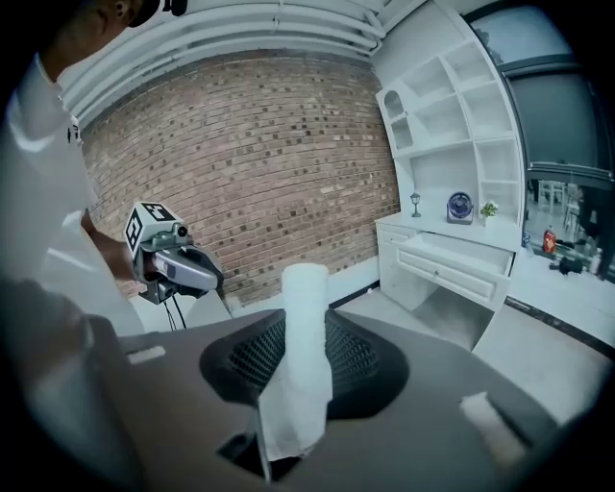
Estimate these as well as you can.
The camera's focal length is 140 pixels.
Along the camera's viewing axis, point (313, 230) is 117.6 centimetres out.
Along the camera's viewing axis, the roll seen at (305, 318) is 10.1 centimetres out.
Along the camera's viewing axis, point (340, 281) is 134.0 centimetres out.
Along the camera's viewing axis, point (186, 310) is 52.1 centimetres out.
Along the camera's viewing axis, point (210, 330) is 6.1 centimetres out.
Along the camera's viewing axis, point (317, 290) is 10.4 centimetres out.
